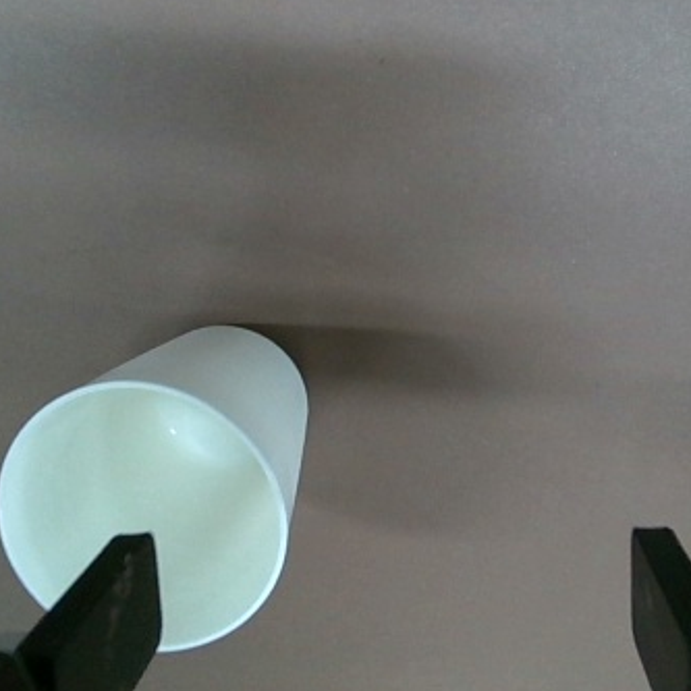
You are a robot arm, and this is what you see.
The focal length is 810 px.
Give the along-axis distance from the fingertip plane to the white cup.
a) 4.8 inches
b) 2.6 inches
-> a
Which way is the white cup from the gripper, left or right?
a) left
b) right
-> a
